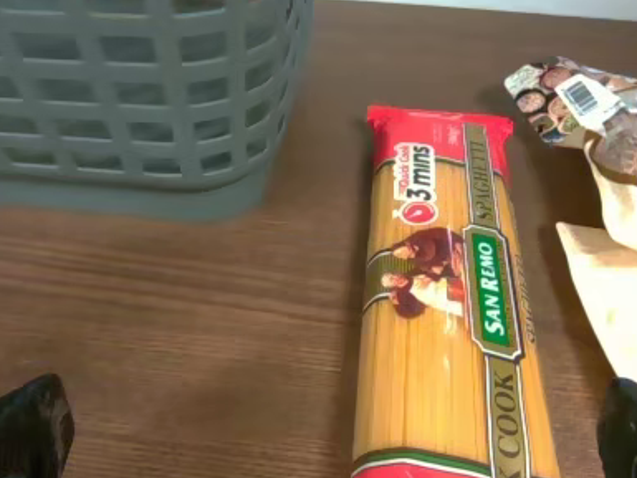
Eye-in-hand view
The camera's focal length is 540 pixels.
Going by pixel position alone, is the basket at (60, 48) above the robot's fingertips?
Yes.
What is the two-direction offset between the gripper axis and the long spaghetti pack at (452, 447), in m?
Right 0.044 metres, then down 0.095 metres.
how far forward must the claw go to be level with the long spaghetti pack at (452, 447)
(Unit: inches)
2.9 inches.
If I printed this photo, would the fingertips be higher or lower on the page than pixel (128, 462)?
Higher.
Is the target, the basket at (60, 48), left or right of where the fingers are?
Left.
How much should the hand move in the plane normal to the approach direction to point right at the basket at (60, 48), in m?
Left 0.122 metres, then up 0.037 metres.
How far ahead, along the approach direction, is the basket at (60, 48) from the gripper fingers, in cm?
16.8 centimetres.
